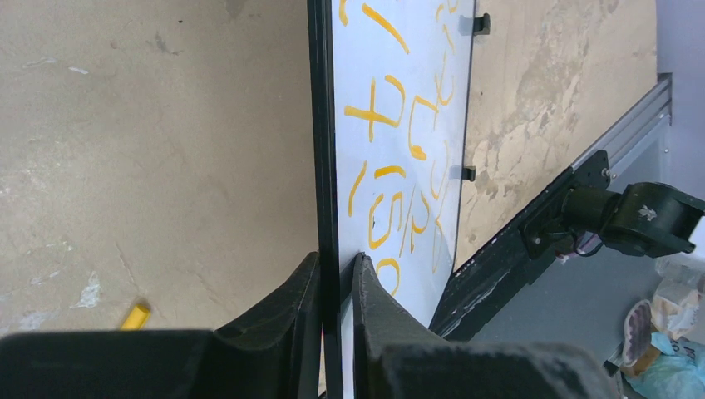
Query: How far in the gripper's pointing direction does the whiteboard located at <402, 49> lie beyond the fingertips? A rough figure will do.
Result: 8 centimetres
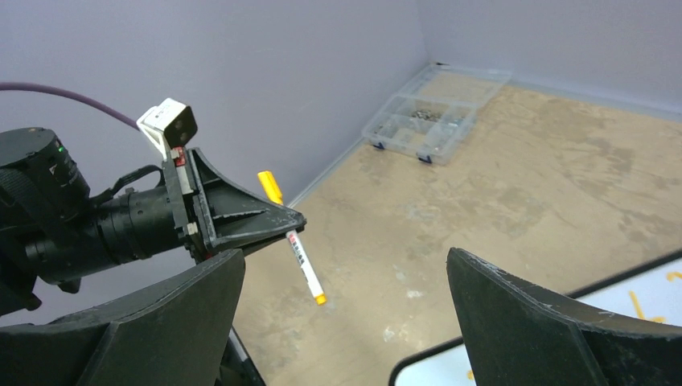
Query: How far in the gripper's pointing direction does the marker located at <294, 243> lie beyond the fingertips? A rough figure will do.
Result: 11 centimetres
